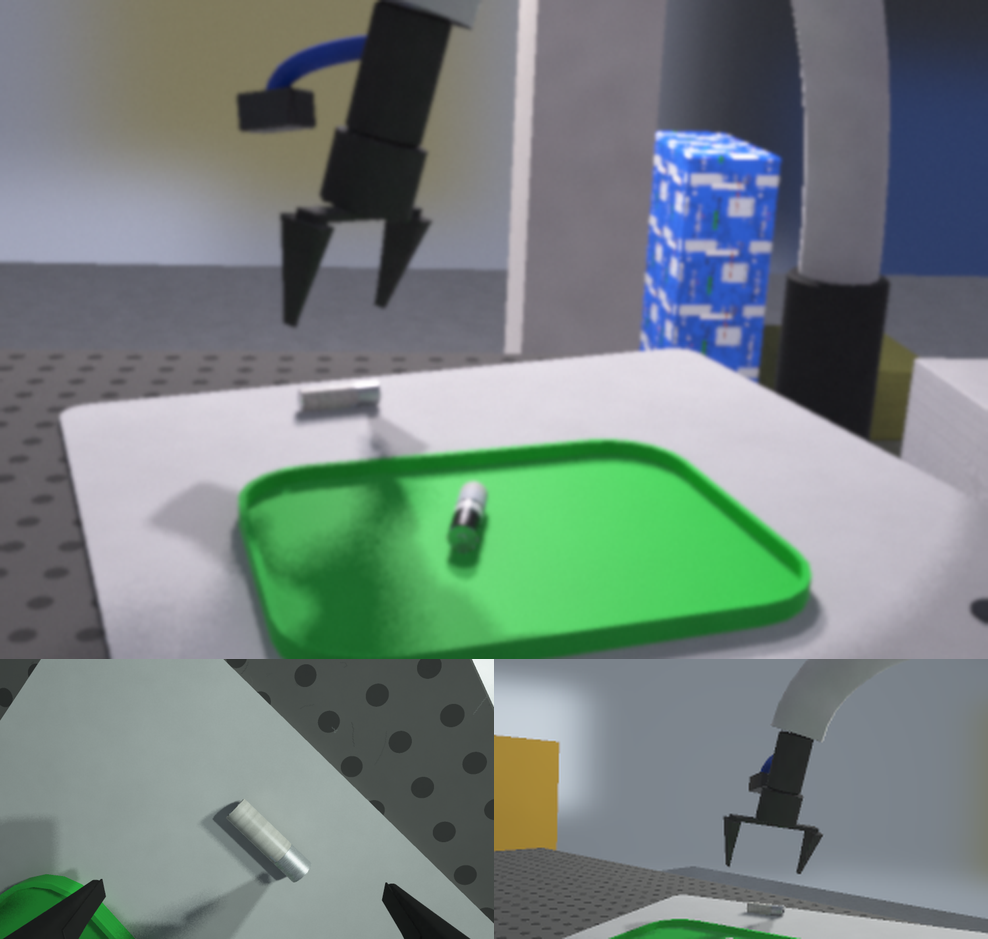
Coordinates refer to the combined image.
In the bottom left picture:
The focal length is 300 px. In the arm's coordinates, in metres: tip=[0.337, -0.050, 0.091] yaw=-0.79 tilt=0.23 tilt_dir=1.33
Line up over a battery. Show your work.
Battery: at (269, 841)
Spot straight below the gripper: (257, 846)
Error right in the image ~ 0.006 m
Error up in the image ~ 0.004 m
Image right, in the arm's axes = (cos(yaw), sin(yaw)) = (cos(-0.79), sin(-0.79)) = (0.704, -0.710)
Image up, in the arm's axes = (-sin(yaw), cos(yaw)) = (0.710, 0.704)
Move = error right * image right + error up * image up = 0.006 * (0.704, -0.710) + 0.004 * (0.710, 0.704) = (0.007, -0.001) m
Goal = tip + move = (0.337, -0.050) + (0.007, -0.001) = (0.344, -0.051) m
Length of the move = sqrt(0.007**2 + (-0.001)**2) = 0.007 m
Already lined up (within 0.02 m)? 0.007 < 0.02, so yes
